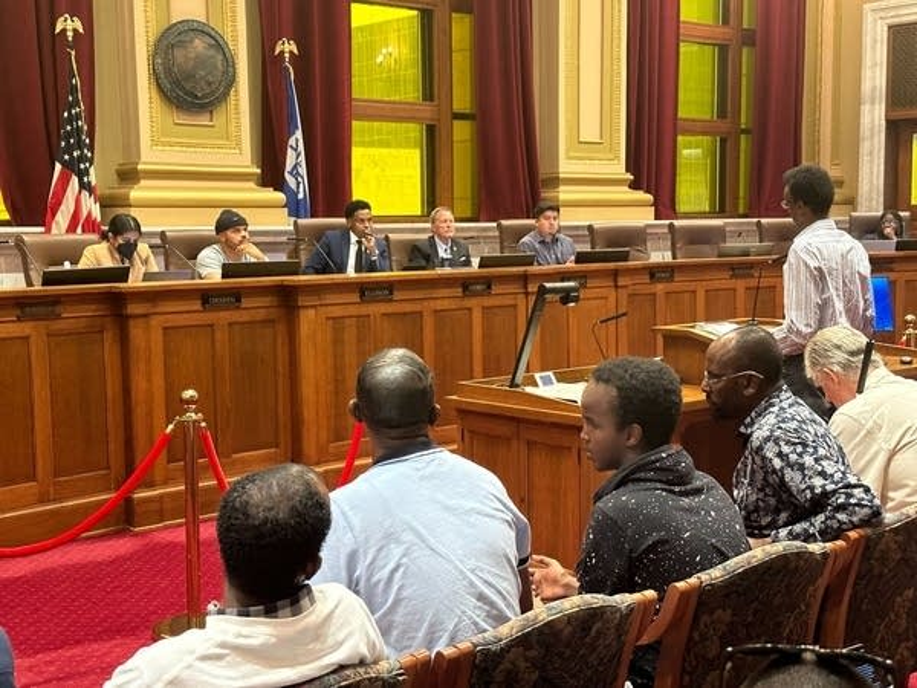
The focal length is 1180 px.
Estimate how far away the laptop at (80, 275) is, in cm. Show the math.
Edge pixels: (41, 276), (129, 276)
Physical size parallel to the image plane ≈ 36.9 cm
Size in the image = 129 - 41 = 88 px
Depth = focal length · physical size / size in the image = 1180 · 36.9 / 88 = 494.8 cm
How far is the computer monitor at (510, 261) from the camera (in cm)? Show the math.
Edge pixels: (478, 262), (534, 259)
Physical size parallel to the image plane ≈ 30.6 cm
Size in the image = √((534 - 478)² + (262 - 259)²) = 56 px
Depth = focal length · physical size / size in the image = 1180 · 30.6 / 56 = 644.8 cm
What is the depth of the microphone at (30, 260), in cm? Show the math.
Edge pixels: (21, 234), (37, 286)
Physical size parallel to the image plane ≈ 29.4 cm
Size in the image = √((37 - 21)² + (286 - 234)²) = 54 px
Depth = focal length · physical size / size in the image = 1180 · 29.4 / 54 = 642.4 cm
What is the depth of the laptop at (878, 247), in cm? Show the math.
Edge pixels: (861, 243), (896, 241)
Physical size parallel to the image plane ≈ 24.3 cm
Size in the image = √((896 - 861)² + (243 - 241)²) = 35 px
Depth = focal length · physical size / size in the image = 1180 · 24.3 / 35 = 819.3 cm
